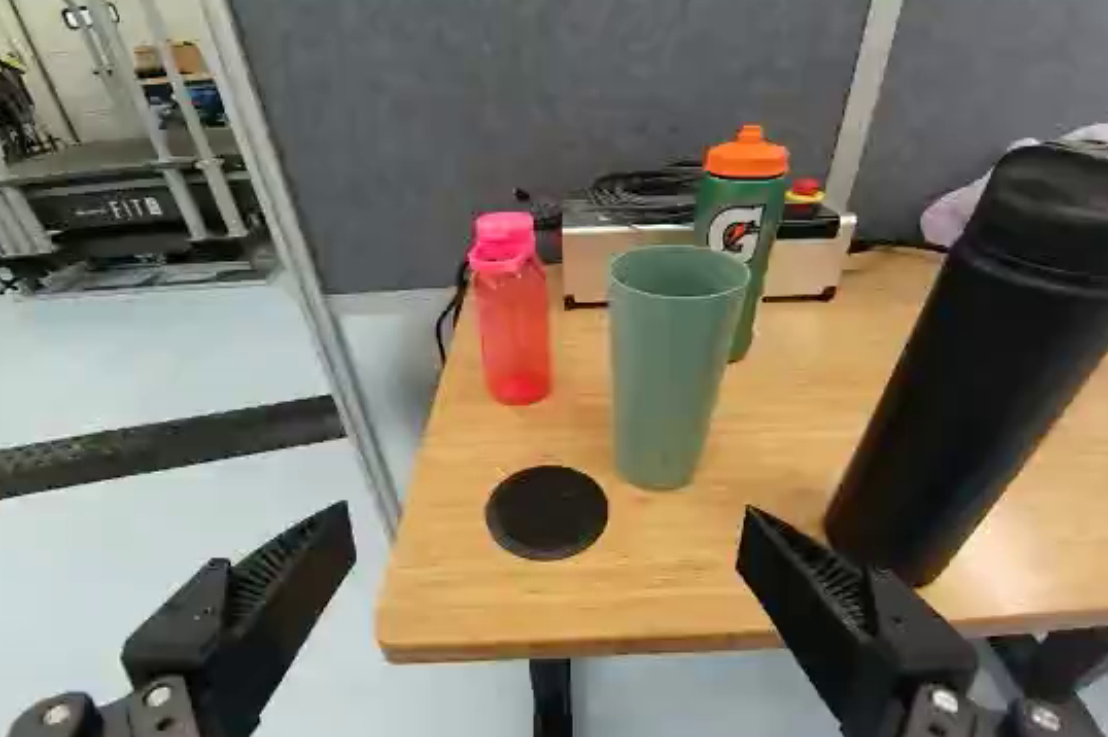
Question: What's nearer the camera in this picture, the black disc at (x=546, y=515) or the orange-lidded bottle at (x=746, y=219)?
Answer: the black disc

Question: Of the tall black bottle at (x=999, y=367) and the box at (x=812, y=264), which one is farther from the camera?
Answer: the box

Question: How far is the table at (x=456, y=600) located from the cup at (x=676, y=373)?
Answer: 8.1 inches

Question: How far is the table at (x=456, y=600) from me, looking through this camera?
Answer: 12.6 inches

